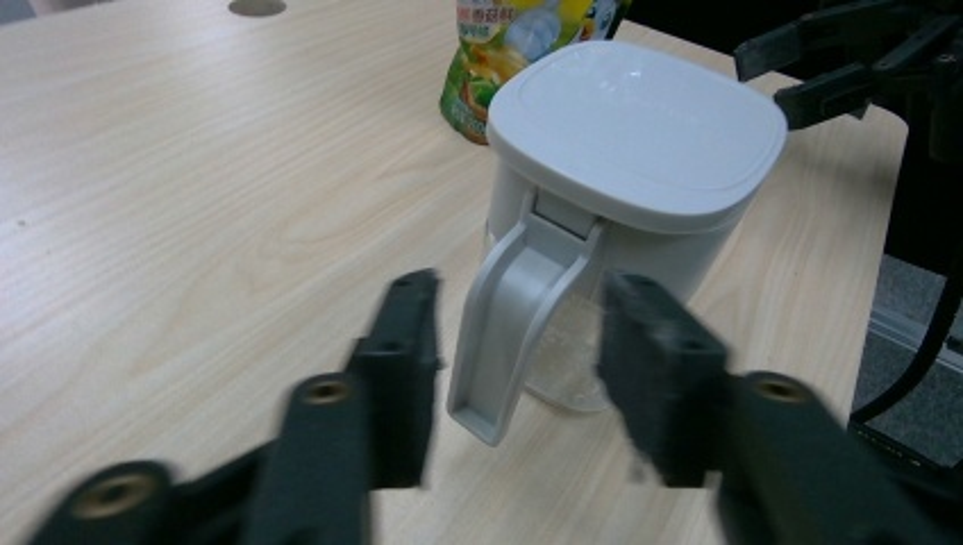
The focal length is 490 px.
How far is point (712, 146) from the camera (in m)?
0.130
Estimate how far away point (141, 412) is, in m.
0.181
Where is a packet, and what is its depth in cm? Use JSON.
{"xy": [512, 30], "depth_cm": 27.8}
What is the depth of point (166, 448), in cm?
17.3
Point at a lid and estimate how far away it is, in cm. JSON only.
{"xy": [630, 130], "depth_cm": 13.1}
